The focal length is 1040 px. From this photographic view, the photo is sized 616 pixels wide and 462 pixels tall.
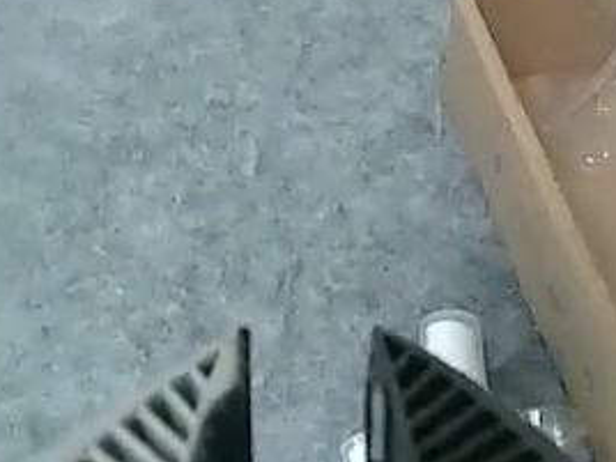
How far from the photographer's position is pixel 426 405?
0.116 meters

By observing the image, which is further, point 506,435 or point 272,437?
point 272,437

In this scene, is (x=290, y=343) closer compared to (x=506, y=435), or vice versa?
(x=506, y=435)

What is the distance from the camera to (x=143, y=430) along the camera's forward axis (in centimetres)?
10.9

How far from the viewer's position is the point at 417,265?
1.019 feet

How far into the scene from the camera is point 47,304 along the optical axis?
31.0 centimetres

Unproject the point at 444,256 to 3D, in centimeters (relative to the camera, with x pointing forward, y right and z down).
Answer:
(31.2, 4.1, 0.8)

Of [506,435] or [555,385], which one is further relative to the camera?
[555,385]

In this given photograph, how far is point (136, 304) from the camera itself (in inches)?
12.13

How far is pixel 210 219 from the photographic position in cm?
32.0

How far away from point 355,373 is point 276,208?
0.188ft

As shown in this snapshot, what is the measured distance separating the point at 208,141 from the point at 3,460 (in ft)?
0.368

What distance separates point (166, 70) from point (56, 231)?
0.065 m

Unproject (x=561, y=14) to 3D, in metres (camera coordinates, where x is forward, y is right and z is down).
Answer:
(0.321, 0.080, -0.068)

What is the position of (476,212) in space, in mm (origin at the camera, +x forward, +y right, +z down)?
(319, 52, -6)

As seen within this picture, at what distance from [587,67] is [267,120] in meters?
0.108

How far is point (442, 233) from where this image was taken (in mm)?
315

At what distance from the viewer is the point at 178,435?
0.357ft

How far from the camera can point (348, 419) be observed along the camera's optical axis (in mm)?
291

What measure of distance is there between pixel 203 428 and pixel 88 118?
0.245 m

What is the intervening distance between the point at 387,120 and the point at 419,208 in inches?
1.29
